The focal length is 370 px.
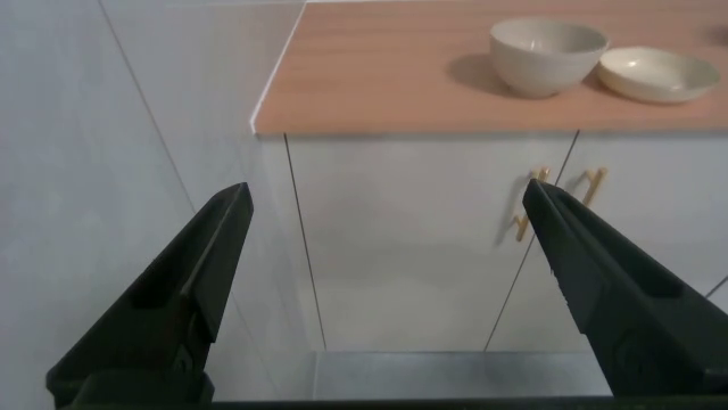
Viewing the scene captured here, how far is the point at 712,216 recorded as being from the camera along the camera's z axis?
49.9 centimetres

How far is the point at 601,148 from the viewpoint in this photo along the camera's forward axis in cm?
42.3

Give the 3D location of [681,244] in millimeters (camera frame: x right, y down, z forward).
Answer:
(463, 50, 538)

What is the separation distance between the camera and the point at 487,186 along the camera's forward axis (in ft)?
1.517

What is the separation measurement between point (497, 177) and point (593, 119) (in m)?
0.117

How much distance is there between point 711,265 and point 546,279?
0.245 metres

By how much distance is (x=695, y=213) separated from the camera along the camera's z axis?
0.494m

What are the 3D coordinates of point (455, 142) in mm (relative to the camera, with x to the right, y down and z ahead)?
(103, -76, 421)

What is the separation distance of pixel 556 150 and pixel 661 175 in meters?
0.147

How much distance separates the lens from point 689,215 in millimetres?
497

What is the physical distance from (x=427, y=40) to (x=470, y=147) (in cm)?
26.8

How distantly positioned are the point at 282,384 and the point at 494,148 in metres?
0.481

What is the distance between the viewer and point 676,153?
16.89 inches

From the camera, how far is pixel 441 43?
0.586 meters

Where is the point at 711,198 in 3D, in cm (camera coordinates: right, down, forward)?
(44.9, -1.5, 47.7)

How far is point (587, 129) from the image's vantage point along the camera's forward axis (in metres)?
0.408

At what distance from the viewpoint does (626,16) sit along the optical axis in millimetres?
756
